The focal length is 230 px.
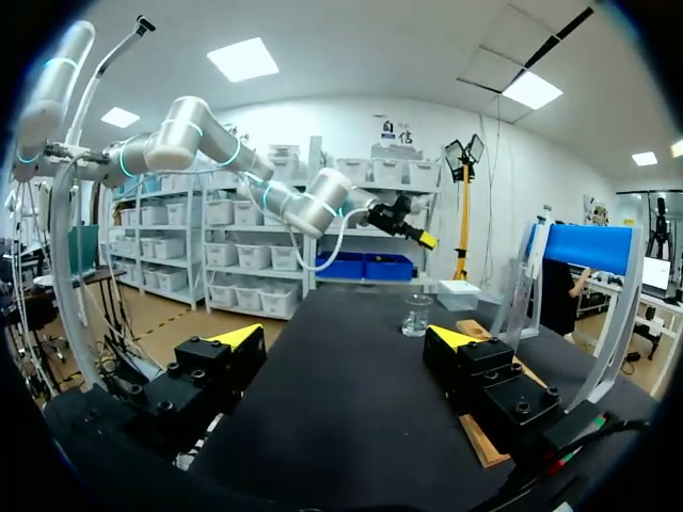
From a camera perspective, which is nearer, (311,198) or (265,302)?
(311,198)

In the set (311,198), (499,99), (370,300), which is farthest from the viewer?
(499,99)

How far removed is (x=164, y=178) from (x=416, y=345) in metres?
3.053

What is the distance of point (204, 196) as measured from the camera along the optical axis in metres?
1.966

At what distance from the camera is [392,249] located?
247.0 centimetres

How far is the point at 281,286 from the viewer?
219.6cm

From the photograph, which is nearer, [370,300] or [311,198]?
[311,198]

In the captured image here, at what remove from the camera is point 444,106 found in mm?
2233

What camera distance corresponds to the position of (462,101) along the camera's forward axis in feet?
6.750

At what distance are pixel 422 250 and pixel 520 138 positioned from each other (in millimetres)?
2291

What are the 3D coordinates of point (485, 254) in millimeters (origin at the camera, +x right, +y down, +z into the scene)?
(1678, 62, 2350)

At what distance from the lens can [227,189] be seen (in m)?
2.057

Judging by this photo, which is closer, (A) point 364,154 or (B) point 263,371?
(B) point 263,371

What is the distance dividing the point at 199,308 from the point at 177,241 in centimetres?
93.2

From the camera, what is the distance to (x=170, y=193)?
201.4 centimetres

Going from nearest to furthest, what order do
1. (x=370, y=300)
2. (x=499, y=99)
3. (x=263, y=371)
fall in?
1. (x=263, y=371)
2. (x=370, y=300)
3. (x=499, y=99)

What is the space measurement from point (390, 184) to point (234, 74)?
2052 millimetres

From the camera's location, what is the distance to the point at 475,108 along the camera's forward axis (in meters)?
2.123

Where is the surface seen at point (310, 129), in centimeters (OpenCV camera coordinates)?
(-42.3, -140.8, 236.6)

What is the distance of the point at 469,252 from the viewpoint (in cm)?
236.2

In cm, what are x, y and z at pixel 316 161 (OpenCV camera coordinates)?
(-26.2, -77.8, 188.5)

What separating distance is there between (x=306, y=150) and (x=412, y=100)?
57.36 inches

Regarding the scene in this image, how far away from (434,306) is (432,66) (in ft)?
7.413
